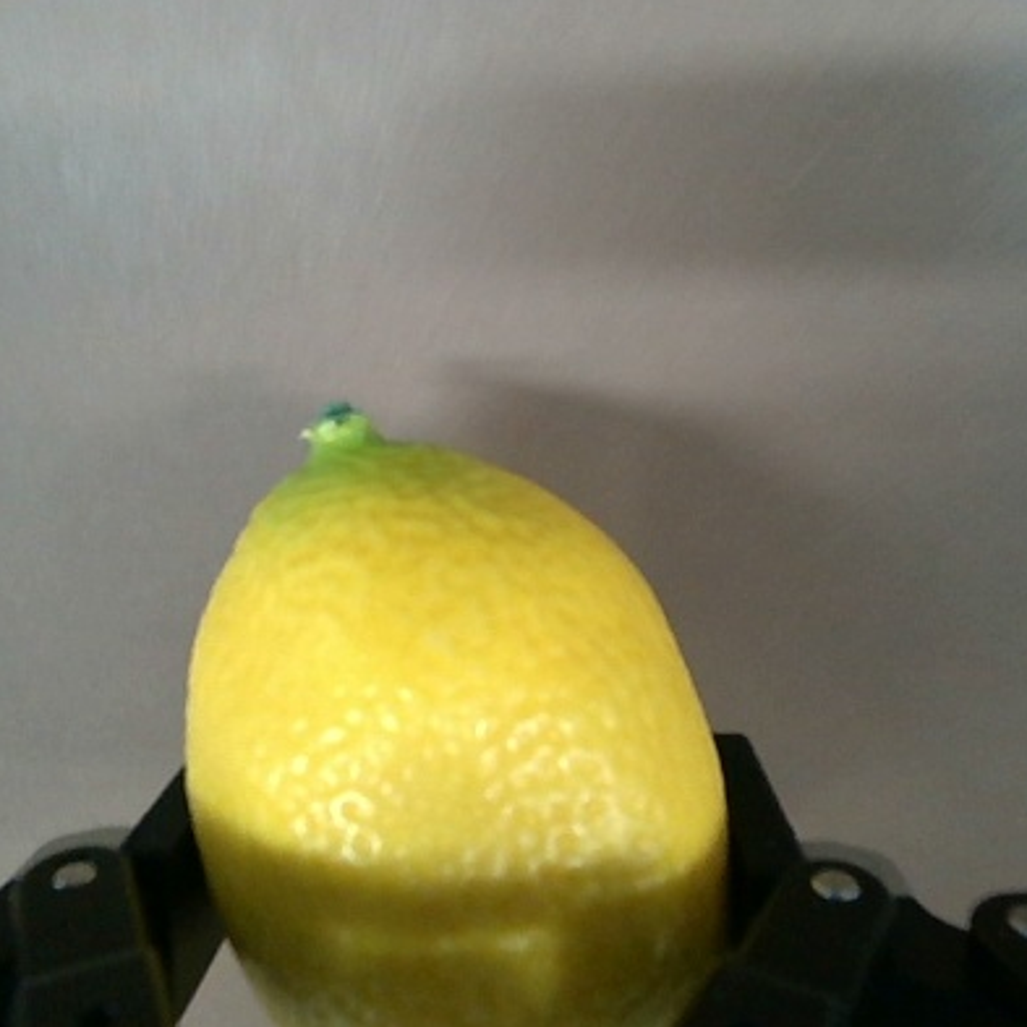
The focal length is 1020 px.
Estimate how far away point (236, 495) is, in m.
0.17
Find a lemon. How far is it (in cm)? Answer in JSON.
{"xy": [453, 785], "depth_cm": 10.1}
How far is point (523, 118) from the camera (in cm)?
15.5
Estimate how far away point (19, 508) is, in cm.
17.7
